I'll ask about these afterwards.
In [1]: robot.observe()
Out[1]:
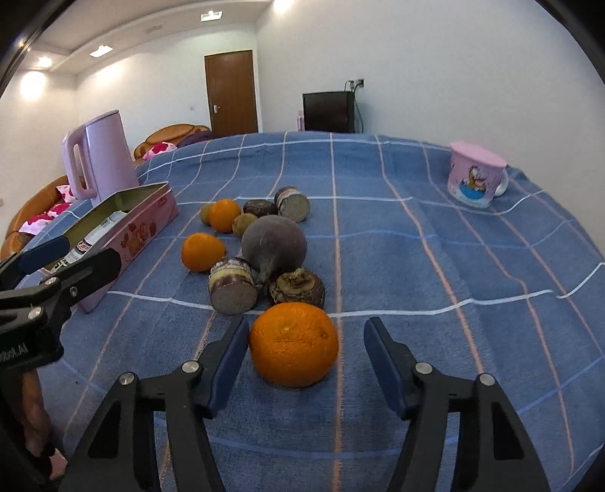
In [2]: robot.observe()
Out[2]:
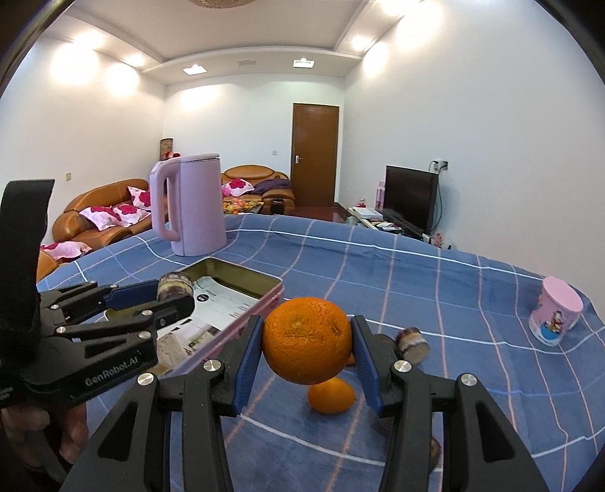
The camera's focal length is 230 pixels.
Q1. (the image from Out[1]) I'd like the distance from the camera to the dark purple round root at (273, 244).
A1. about 157 mm

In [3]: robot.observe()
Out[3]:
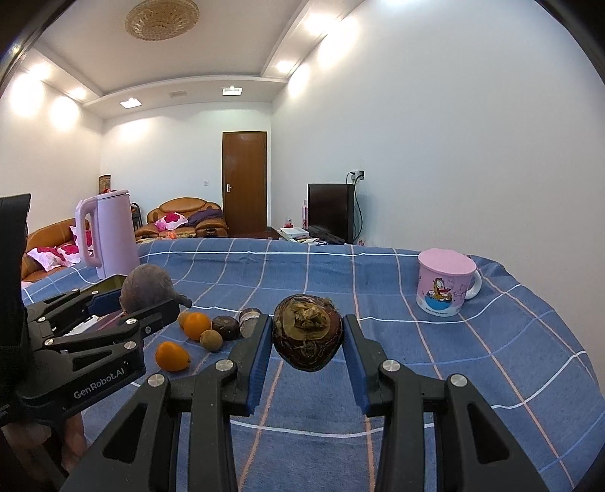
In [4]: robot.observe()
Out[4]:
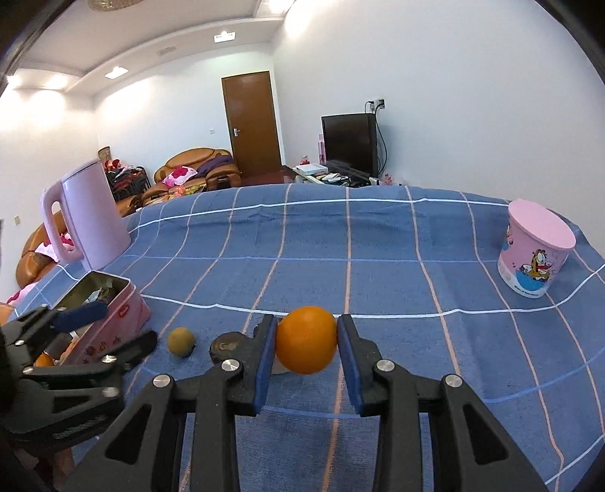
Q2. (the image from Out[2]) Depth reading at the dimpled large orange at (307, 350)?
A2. about 95 mm

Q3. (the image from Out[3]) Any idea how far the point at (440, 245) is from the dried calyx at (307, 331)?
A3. about 1213 mm

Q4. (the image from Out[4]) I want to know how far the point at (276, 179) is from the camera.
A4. about 3721 mm

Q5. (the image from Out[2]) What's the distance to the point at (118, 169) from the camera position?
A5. about 2375 mm

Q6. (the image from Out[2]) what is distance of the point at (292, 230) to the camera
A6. about 489 mm

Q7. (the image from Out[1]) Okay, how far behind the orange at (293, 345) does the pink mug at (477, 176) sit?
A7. about 157 mm

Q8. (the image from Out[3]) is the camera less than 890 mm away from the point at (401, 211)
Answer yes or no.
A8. no

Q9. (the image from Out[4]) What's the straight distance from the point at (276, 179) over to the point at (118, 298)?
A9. about 3813 mm

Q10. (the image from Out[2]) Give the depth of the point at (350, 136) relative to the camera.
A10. about 3471 mm

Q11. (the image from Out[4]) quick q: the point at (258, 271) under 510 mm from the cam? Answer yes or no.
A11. yes

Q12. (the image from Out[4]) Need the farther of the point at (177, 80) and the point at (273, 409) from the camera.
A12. the point at (177, 80)

